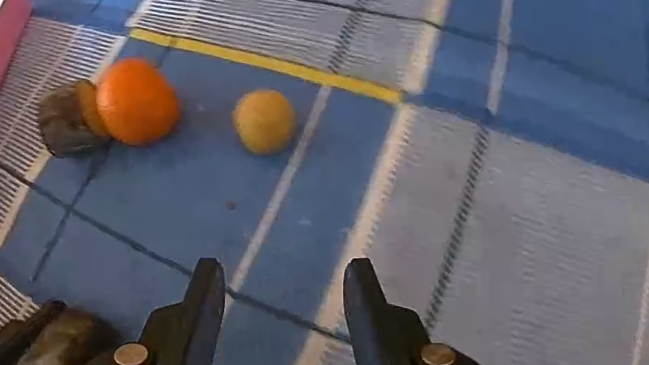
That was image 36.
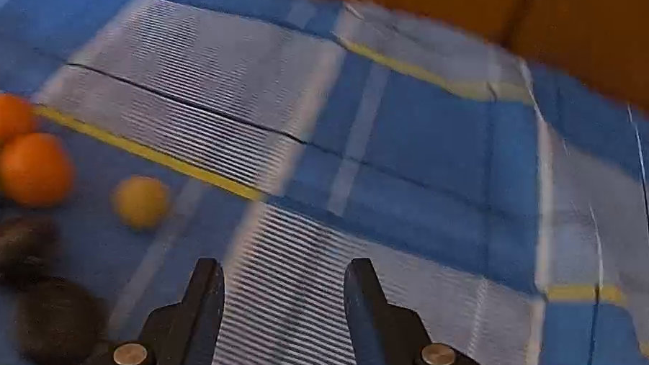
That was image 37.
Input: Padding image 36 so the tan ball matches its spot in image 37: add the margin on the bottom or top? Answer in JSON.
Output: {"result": "top"}
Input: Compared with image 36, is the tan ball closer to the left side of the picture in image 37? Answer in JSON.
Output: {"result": "yes"}
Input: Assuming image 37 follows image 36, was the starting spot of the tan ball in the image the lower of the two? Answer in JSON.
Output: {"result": "no"}
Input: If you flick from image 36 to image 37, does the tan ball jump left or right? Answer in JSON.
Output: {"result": "left"}
